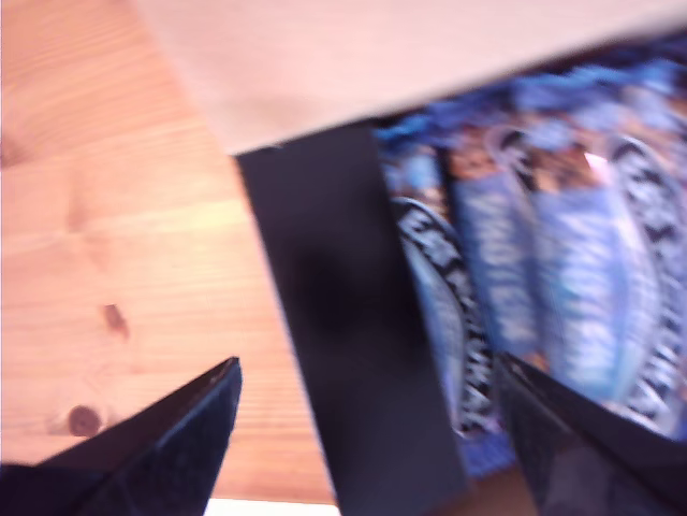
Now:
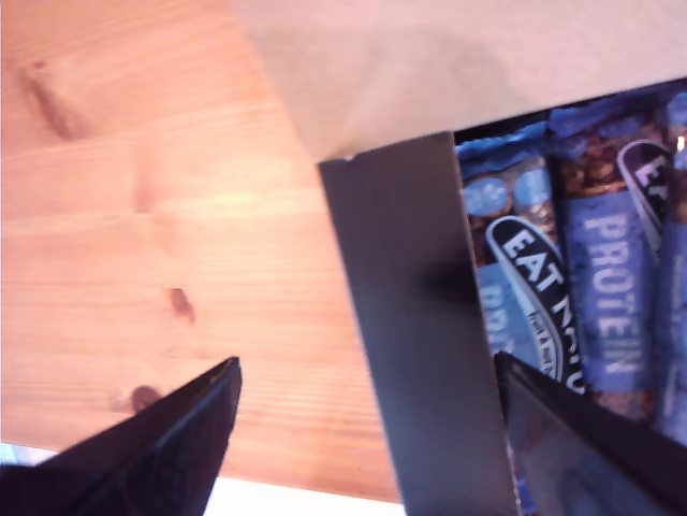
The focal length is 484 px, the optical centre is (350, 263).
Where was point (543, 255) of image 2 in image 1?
[440, 234]
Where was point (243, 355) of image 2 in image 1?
[179, 369]
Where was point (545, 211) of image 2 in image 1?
[436, 194]
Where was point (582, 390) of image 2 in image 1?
[486, 358]
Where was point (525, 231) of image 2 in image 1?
[421, 213]
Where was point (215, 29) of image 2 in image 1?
[143, 54]
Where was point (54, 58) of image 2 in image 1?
out of view
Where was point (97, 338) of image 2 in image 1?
[30, 364]
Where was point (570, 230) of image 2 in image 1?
[460, 210]
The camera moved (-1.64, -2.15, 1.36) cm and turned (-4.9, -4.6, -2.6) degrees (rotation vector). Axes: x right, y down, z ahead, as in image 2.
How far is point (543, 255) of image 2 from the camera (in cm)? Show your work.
Same point in image 1: (440, 234)
Lens distortion: small
With the camera's turn undone = (440, 234) rotated by (4.9, 4.6, 2.6) degrees = (484, 196)
Parallax in x = 484 − 543 = -59 px
Pixels from centre = 484 − 350 = 134 px
Depth = (focal length × move right − pixels from centre × move ahead) / parallax = (484 × (-1.64) − 134 × 1.36) / (-59) = (-793.76 − 182.24) / (-59) = -976 / (-59) = 16.5 cm
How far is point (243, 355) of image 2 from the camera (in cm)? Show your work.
Same point in image 1: (179, 369)
Lens distortion: small
With the camera's turn undone = (179, 369) rotated by (4.9, 4.6, 2.6) degrees = (220, 318)
Parallax in y = 318 − 355 = -37 px
Pixels from centre = 318 − 263 = 55 px
Depth = (focal length × move down − pixels from centre × move ahead) / parallax = (484 × (-2.15) − 55 × 1.36) / (-37) = (-1040.6 − 74.8) / (-37) = -1115.4 / (-37) = 30.1 cm
